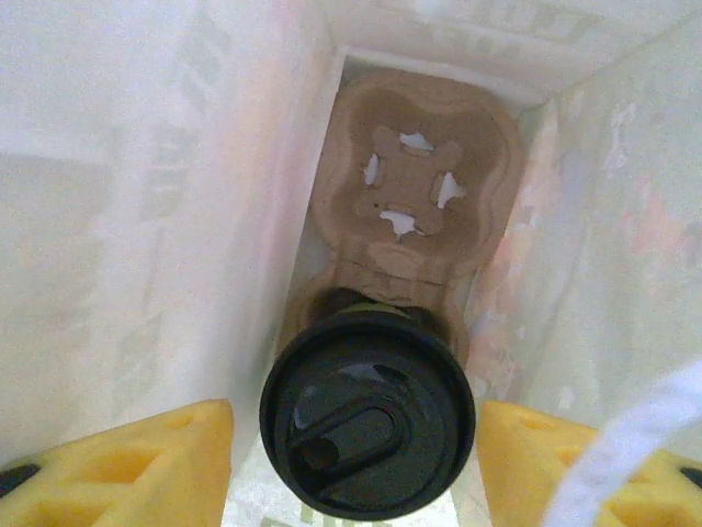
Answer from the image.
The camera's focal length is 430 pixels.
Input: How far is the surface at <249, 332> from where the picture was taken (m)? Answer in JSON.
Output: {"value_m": 0.166}
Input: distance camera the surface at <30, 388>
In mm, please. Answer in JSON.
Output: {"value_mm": 79}
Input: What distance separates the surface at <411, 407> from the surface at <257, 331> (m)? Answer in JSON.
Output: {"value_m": 0.073}
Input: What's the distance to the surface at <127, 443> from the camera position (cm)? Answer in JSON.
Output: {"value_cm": 7.1}
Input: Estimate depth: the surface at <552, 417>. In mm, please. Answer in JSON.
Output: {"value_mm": 80}
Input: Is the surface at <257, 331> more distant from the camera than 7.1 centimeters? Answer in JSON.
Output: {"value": true}
